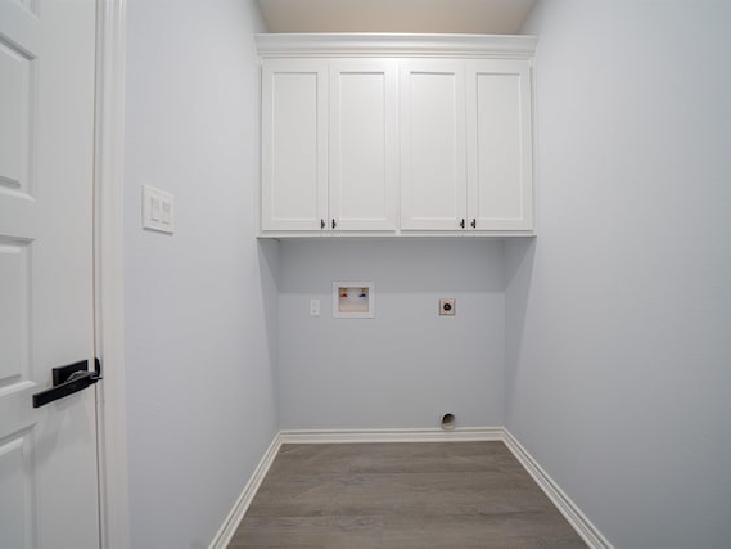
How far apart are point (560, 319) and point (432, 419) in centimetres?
119

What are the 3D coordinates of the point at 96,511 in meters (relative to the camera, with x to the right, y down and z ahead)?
(-0.68, 0.60, 0.82)

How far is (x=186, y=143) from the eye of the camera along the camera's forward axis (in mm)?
1166

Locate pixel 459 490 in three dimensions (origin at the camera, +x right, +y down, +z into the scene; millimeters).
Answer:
(531, 1206, 1685)

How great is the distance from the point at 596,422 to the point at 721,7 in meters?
1.47

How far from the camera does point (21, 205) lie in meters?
0.66

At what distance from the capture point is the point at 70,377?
74cm

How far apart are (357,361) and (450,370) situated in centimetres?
69

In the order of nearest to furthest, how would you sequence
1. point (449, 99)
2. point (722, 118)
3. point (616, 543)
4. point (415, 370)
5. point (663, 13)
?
point (722, 118) < point (663, 13) < point (616, 543) < point (449, 99) < point (415, 370)

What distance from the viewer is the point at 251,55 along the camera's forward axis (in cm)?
180

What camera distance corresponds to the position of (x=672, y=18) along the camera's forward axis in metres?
0.92

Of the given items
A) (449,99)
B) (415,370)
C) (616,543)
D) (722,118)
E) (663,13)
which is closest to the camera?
(722,118)

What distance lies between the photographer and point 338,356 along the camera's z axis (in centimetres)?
228

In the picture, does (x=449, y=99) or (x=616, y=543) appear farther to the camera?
(x=449, y=99)

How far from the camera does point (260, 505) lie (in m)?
1.65

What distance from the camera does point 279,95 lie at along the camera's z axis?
1888 millimetres

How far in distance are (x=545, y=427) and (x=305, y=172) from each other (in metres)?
2.04

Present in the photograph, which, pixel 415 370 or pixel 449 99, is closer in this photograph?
pixel 449 99

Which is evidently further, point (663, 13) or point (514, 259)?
point (514, 259)

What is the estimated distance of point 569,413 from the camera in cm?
146

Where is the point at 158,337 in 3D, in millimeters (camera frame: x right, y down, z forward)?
(-646, 198, 1007)

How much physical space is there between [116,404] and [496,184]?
198 cm

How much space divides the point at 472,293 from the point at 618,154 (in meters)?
1.27
